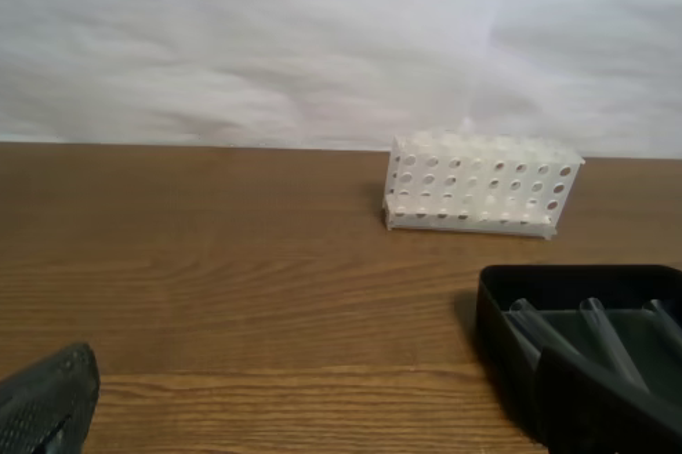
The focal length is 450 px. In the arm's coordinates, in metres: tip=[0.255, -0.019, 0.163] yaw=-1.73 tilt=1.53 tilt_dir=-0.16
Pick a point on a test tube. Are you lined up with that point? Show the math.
Test tube: at (592, 313)
Spot straight below the gripper: below the image
Offset right in the image ≈ 0.227 m
Offset up in the image ≈ 0.225 m
Image right, in the arm's axes = (cos(yaw), sin(yaw)) = (cos(-1.73), sin(-1.73)) = (-0.159, -0.987)
Image up, in the arm's axes = (-sin(yaw), cos(yaw)) = (0.987, -0.159)
Move = offset right · image right + offset up · image up = 0.227 · (-0.159, -0.987) + 0.225 · (0.987, -0.159) = (0.186, -0.260) m
Goal = tip + move = (0.255, -0.019) + (0.186, -0.260) = (0.441, -0.279) m
Distance to move = √(0.186² + (-0.260)²) = 0.320 m
Lined up (within 0.02 m)? 0.320 ≥ 0.02, so no
